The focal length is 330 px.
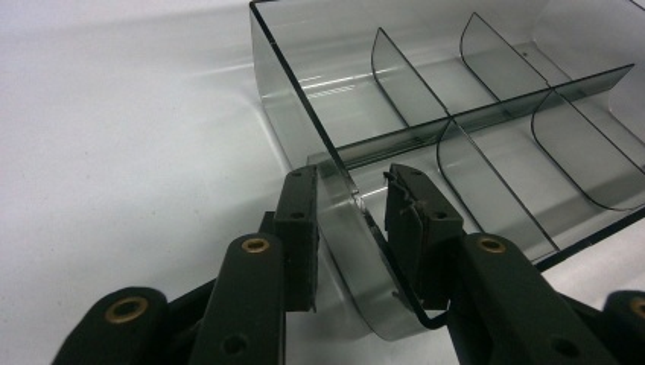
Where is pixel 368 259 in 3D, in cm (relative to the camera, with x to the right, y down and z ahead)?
(1.2, 2.0, 8.5)

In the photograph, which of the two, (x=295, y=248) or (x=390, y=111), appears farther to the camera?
(x=390, y=111)

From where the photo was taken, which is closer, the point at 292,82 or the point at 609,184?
the point at 292,82

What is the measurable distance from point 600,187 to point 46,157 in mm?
237

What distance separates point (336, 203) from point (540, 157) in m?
0.126

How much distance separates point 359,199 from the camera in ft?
0.240

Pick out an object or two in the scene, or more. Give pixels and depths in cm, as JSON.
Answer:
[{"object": "rounded corner wall", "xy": [347, 228], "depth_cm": 8.4}]

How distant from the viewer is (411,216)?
7.8 centimetres

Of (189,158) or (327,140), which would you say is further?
(189,158)

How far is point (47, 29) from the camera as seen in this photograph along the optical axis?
0.541 feet

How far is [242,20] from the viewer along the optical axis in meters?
0.188

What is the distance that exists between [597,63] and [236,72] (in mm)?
193

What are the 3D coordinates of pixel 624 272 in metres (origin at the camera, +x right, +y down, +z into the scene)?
(0.121, 0.036, 0.131)

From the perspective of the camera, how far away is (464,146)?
129 millimetres

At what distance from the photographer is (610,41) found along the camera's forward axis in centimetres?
17.1

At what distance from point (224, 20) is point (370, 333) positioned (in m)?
0.176

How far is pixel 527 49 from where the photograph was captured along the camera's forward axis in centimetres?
20.4

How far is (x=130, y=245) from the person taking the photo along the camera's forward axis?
11.4 cm
